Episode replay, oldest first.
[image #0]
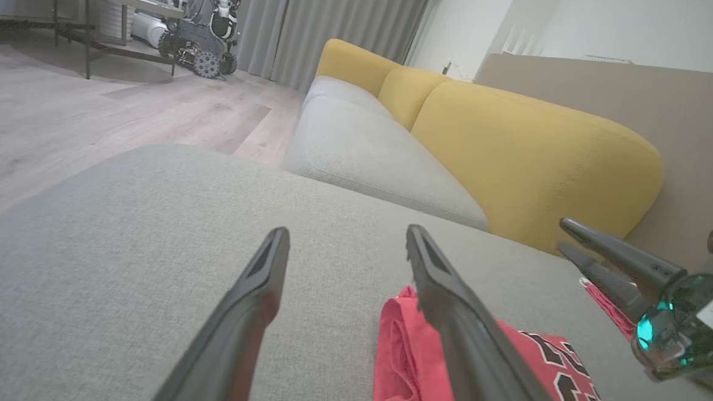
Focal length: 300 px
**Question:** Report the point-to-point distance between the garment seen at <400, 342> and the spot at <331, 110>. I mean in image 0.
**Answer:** Roughly 110.5 cm

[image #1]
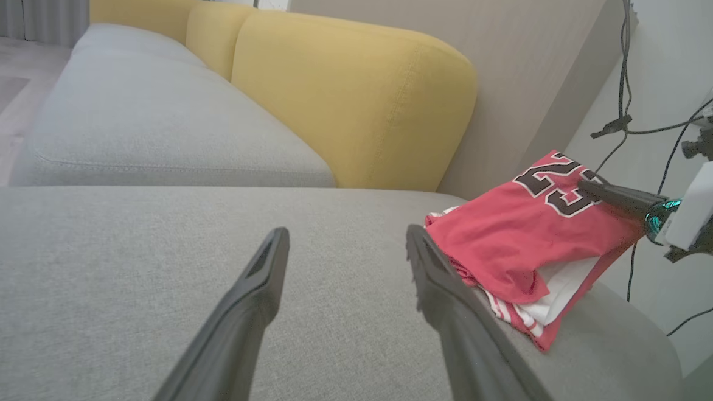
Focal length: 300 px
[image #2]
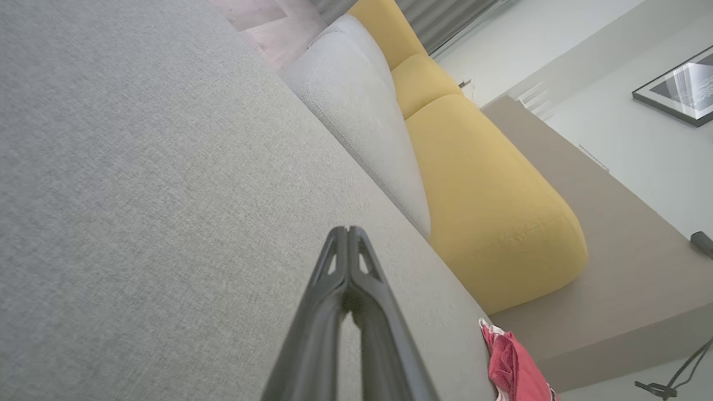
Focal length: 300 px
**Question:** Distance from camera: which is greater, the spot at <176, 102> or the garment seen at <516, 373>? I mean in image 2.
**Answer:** The garment seen at <516, 373>

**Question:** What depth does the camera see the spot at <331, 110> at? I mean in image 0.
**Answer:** Roughly 121.9 cm

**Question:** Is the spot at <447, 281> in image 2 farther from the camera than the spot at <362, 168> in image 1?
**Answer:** Nope

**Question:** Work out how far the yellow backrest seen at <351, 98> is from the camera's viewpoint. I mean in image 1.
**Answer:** Roughly 72.7 cm

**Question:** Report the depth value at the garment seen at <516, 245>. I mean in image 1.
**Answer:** Roughly 34.1 cm

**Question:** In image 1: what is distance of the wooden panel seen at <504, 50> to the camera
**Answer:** Roughly 76.8 cm

